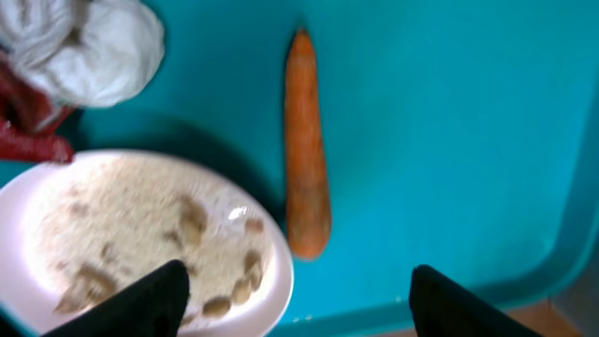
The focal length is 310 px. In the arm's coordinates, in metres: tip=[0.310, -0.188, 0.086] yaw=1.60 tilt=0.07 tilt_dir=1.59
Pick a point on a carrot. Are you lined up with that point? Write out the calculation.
Carrot: pixel (309, 202)
Going straight down, the gripper lands at: (288, 165)
Gap right in the image: about 0.011 m
Gap up in the image: about -0.020 m
Image right, in the arm's axes = (cos(yaw), sin(yaw)) = (cos(1.60), sin(1.60)) = (-0.029, 1.000)
Image up, in the arm's axes = (-sin(yaw), cos(yaw)) = (-1.000, -0.029)
Move = gap right * image right + gap up * image up = 0.011 * (-0.029, 1.000) + (-0.020) * (-1.000, -0.029) = (0.020, 0.012) m
New position = tip + move = (0.310, -0.188) + (0.020, 0.012) = (0.330, -0.176) m
Length of the move = sqrt(0.020^2 + 0.012^2) = 0.023 m
Lined up (within 0.02 m)? 0.023 >= 0.02, so no
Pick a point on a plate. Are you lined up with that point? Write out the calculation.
Plate: pixel (250, 321)
Going straight down, the gripper lands at: (288, 165)
Gap right in the image: about -0.030 m
Gap up in the image: about -0.137 m
Image right, in the arm's axes = (cos(yaw), sin(yaw)) = (cos(1.60), sin(1.60)) = (-0.029, 1.000)
Image up, in the arm's axes = (-sin(yaw), cos(yaw)) = (-1.000, -0.029)
Move = gap right * image right + gap up * image up = -0.030 * (-0.029, 1.000) + (-0.137) * (-1.000, -0.029) = (0.138, -0.026) m
New position = tip + move = (0.310, -0.188) + (0.138, -0.026) = (0.448, -0.214) m
Length of the move = sqrt(0.138^2 + (-0.026)^2) = 0.140 m
Lined up (within 0.02 m)? 0.140 >= 0.02, so no
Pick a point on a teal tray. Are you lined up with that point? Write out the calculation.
Teal tray: pixel (459, 90)
Going straight down, the gripper lands at: (288, 165)
Gap right in the image: about 0.098 m
Gap up in the image: about 0.038 m
Image right, in the arm's axes = (cos(yaw), sin(yaw)) = (cos(1.60), sin(1.60)) = (-0.029, 1.000)
Image up, in the arm's axes = (-sin(yaw), cos(yaw)) = (-1.000, -0.029)
Move = gap right * image right + gap up * image up = 0.098 * (-0.029, 1.000) + 0.038 * (-1.000, -0.029) = (-0.041, 0.097) m
New position = tip + move = (0.310, -0.188) + (-0.041, 0.097) = (0.269, -0.091) m
Length of the move = sqrt((-0.041)^2 + 0.097^2) = 0.105 m
Lined up (within 0.02 m)? 0.105 >= 0.02, so no
